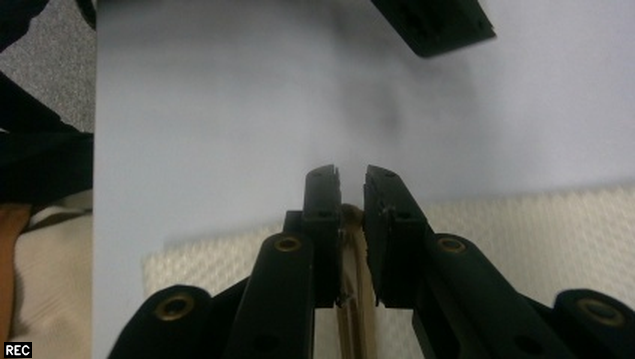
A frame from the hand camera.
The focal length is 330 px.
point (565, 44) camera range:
15 cm.
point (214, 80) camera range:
15 cm.
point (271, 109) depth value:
15 cm.
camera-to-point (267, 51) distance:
15 cm.
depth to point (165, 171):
14 cm.
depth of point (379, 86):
15 cm.
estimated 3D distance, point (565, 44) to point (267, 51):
14 cm.
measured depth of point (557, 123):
15 cm.
